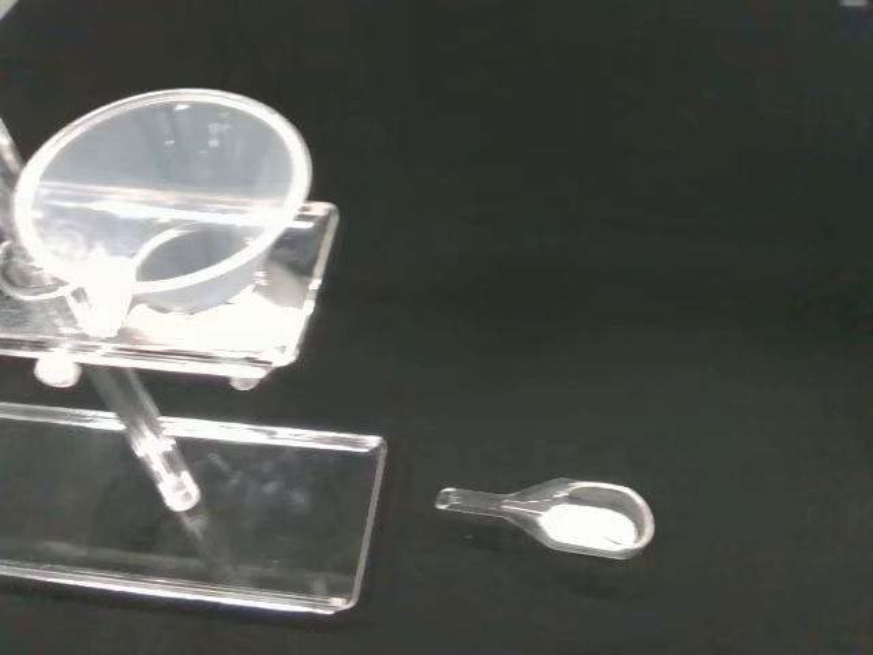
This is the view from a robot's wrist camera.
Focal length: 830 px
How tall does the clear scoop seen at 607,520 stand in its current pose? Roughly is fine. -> 19mm.
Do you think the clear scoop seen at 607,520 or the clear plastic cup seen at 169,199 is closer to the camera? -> The clear plastic cup.
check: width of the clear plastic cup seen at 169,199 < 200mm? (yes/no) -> Yes.
